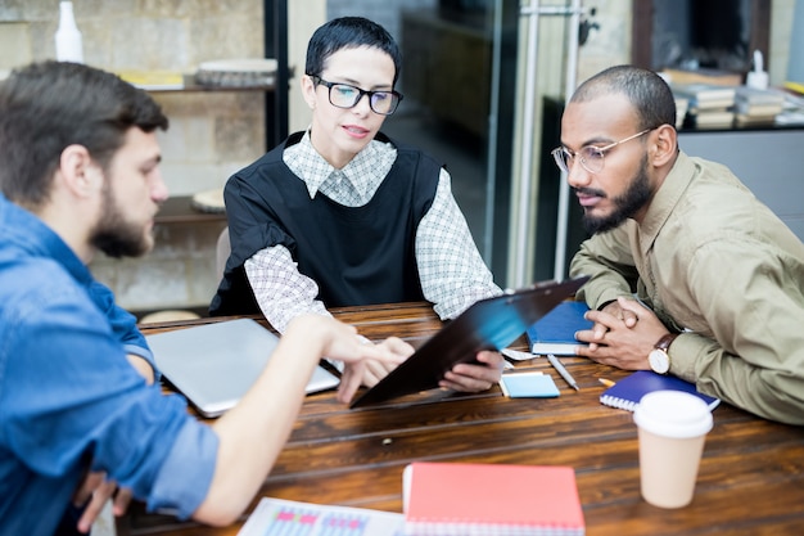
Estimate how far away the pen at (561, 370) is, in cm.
161.5
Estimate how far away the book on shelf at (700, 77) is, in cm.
373.6
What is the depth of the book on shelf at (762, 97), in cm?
350.2
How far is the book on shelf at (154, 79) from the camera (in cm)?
318.0
